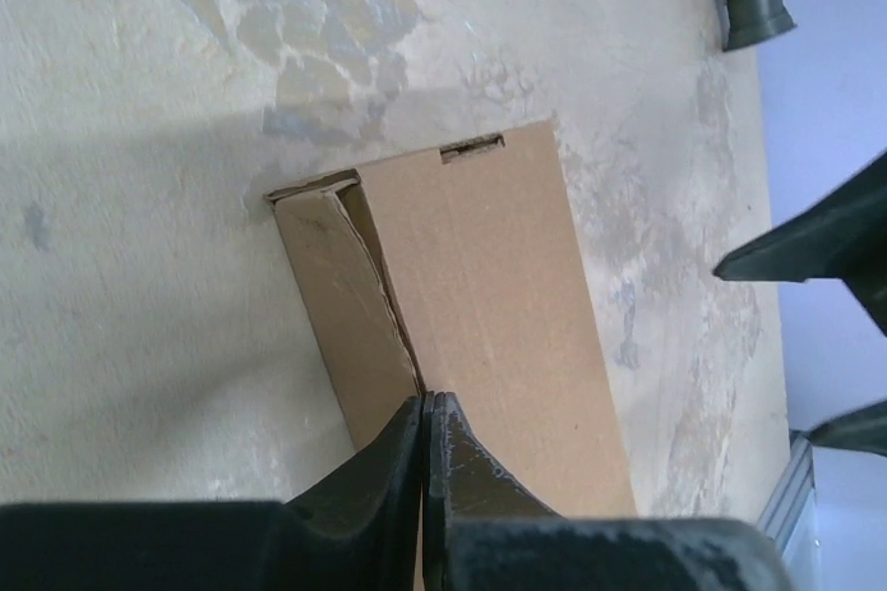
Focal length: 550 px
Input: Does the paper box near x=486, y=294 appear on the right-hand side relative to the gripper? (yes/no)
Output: Yes
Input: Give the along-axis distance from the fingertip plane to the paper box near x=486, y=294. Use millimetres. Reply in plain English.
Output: The fingertips would come level with the paper box near x=486, y=294 after a forward move of 35 millimetres.
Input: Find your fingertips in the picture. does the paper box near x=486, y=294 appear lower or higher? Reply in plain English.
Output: The paper box near x=486, y=294 is higher in the picture.
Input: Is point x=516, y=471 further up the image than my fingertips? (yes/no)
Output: No.
